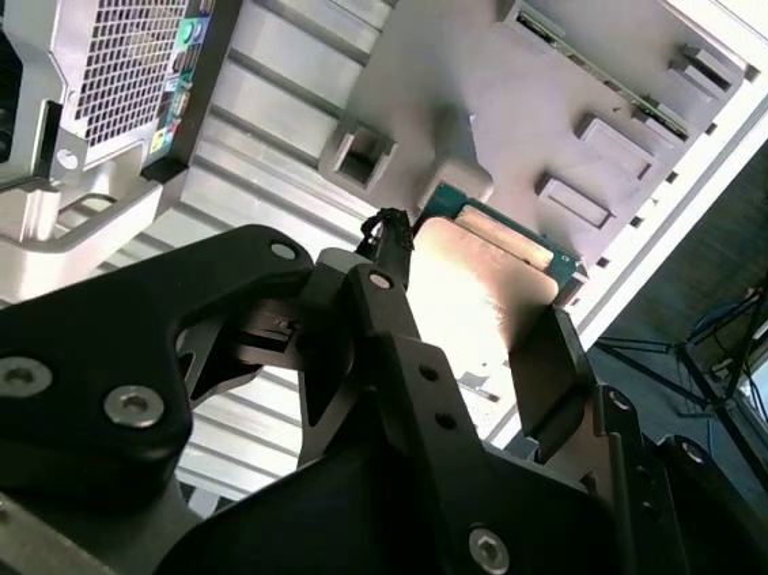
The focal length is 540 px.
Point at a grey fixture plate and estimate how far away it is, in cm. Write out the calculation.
Position in the image: (548, 123)
Edge pixels: (369, 62), (685, 149)
Apparent span = sqrt((685 - 369)^2 + (149 - 62)^2) = 328 px
Physical span ≈ 22.3 cm
Distance = focal length * physical span / apparent span = 540 * 22.3 / 328 = 36.7 cm
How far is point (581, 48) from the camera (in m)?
0.342
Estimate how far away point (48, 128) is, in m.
0.230
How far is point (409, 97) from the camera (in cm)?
35.9
